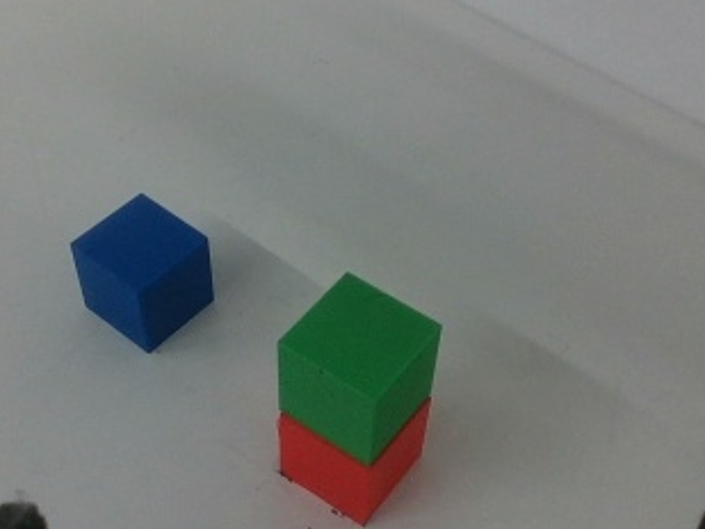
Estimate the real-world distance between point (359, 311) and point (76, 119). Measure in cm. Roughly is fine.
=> 31 cm
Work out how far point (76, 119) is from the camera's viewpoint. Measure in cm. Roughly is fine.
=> 65 cm
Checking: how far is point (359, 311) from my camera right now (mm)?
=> 426 mm
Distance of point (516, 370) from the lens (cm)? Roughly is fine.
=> 55 cm
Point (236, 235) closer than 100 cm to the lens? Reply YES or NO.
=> YES
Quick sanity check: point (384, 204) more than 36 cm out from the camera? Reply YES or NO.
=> YES
